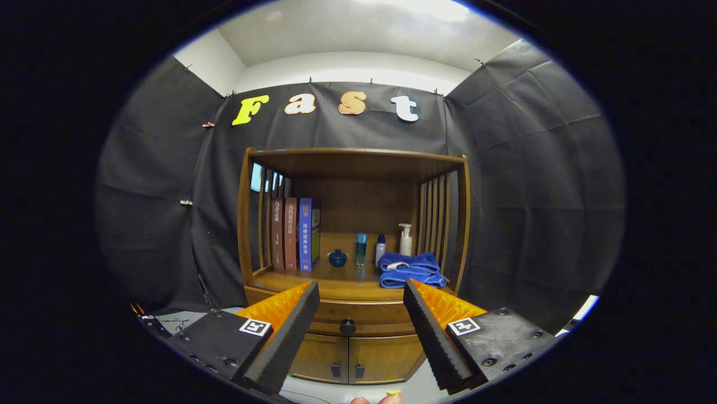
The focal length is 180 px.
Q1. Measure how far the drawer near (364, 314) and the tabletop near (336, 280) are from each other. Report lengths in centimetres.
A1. Roughly 15.5 cm

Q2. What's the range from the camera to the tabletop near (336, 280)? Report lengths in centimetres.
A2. Roughly 49.3 cm

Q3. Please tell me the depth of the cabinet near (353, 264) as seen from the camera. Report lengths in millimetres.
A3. Roughly 667 mm

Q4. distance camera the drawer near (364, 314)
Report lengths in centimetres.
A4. Roughly 36.9 cm

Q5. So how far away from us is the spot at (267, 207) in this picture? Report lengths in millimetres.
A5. Roughly 524 mm

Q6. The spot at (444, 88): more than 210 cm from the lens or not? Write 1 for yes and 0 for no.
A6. 0

